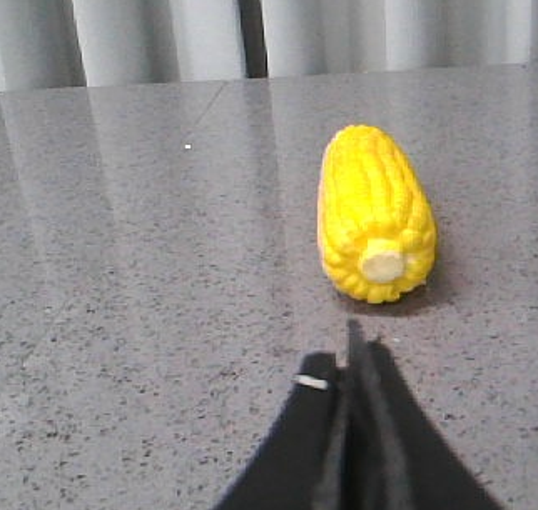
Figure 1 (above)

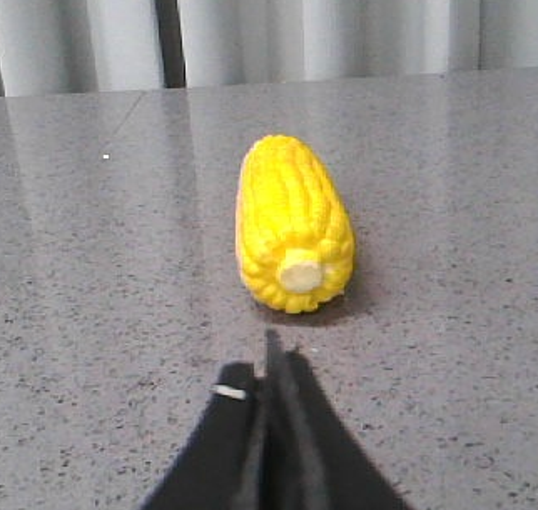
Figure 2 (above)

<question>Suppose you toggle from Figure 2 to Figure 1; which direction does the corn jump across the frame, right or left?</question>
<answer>Right</answer>
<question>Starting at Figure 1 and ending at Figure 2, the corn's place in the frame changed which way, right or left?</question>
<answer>Left</answer>
